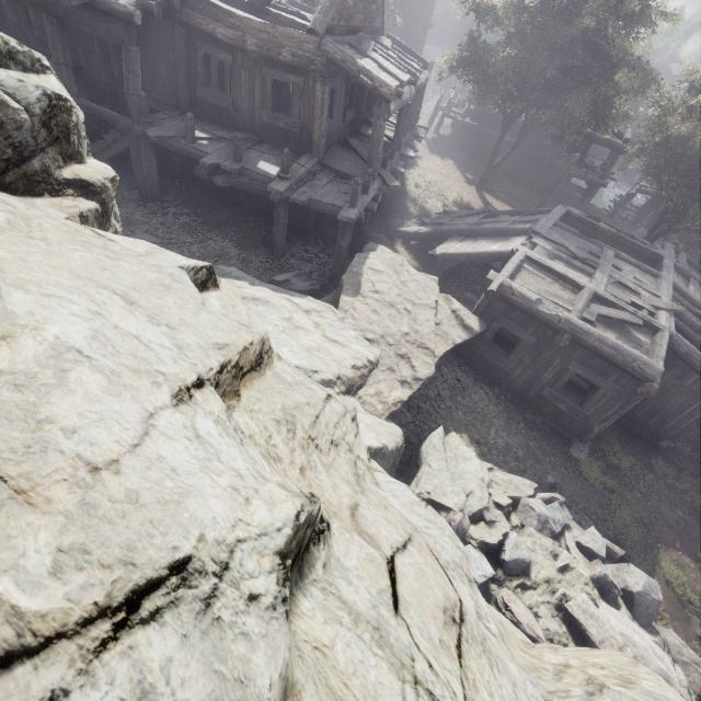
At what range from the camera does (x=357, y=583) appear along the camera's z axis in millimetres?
1684

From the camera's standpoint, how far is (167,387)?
64.6 inches

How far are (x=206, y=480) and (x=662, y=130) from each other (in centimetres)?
2327

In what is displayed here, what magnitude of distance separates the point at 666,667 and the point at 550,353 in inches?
260

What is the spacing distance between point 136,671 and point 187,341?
160 cm

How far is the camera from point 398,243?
1568 centimetres

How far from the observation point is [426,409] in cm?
970

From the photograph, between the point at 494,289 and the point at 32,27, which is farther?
the point at 32,27

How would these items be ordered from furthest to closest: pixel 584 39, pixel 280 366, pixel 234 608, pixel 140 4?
pixel 584 39
pixel 140 4
pixel 280 366
pixel 234 608

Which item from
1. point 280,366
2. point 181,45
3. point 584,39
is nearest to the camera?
point 280,366

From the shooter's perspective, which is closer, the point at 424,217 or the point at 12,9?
the point at 12,9

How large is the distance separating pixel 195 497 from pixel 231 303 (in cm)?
305

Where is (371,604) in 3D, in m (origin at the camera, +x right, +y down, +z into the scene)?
(0.10, 1.18, 1.62)

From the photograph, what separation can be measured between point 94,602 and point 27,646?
0.12m

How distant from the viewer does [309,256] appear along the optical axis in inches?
505

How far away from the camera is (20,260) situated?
217cm

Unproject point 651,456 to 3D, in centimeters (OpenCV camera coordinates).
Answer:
(966, 339, 1126)

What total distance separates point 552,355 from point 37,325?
10.9 m

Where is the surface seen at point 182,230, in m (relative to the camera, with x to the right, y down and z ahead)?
(-5.51, -3.93, 11.49)

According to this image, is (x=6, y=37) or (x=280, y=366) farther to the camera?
(x=6, y=37)

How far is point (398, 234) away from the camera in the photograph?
628 inches

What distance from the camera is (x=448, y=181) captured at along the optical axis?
23.8 meters

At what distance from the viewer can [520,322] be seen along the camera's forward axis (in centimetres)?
1002
